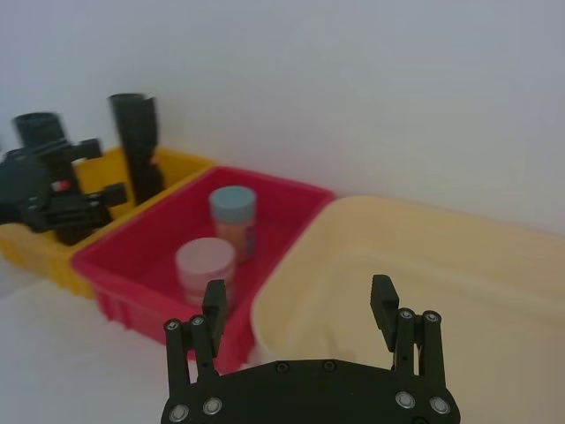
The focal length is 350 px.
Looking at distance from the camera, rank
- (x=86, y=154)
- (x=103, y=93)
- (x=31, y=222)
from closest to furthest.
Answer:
(x=31, y=222) → (x=86, y=154) → (x=103, y=93)

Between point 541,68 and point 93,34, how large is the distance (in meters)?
0.55

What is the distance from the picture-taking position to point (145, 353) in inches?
12.13

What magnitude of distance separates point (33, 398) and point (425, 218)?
393 millimetres

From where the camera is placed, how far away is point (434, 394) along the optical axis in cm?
10.0

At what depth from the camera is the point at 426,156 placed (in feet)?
1.26

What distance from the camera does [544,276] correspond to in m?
0.35

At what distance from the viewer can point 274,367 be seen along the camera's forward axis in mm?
109

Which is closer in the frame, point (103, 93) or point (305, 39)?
point (305, 39)

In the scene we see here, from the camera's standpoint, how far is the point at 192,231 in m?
0.44

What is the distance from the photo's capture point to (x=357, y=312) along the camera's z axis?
347mm

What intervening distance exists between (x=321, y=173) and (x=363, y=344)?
0.721 feet

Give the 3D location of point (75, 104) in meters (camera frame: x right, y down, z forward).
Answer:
(-0.348, -0.179, 0.573)

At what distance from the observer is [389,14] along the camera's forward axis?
13.21 inches

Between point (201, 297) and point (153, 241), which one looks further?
point (153, 241)

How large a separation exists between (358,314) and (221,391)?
26.6 cm

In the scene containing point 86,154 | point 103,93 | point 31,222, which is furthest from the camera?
point 103,93

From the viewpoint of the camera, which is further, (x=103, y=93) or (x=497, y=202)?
(x=103, y=93)

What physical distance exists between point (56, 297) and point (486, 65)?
47.9 cm

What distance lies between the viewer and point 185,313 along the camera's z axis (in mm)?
257

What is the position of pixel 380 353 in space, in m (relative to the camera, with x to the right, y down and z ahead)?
(0.087, 0.128, 0.311)

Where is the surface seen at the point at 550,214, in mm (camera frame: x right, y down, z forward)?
(269, 2, 347)

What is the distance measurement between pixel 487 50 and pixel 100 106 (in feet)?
1.76
